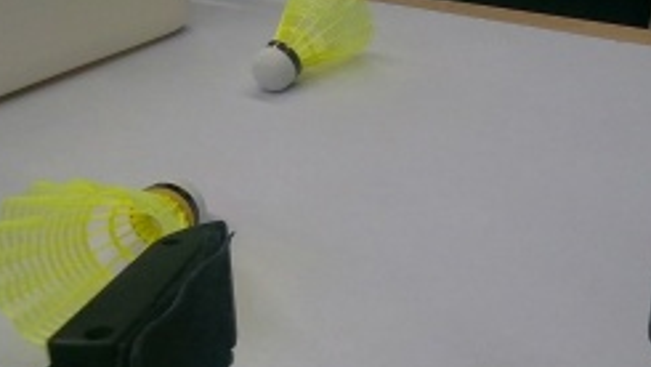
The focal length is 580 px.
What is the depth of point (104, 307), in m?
0.070
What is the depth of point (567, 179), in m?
0.273
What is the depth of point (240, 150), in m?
0.303
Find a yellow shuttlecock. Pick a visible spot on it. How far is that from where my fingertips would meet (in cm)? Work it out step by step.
Where the fingertips would meet: pixel (440, 249), depth ≈ 11.2 cm
Yellow shuttlecock: pixel (322, 35), depth ≈ 36.7 cm
Forward = object depth − fingertip depth = 36.7 − 11.2 = 25.5 cm
Right of the fingertips ≈ -5.5 cm
Down from the fingertips ≈ -12.0 cm
Straight-line distance = √(forward² + right² + down²) = √(25.5² + (-5.5)² + (-12.0)²) = 28.7 cm
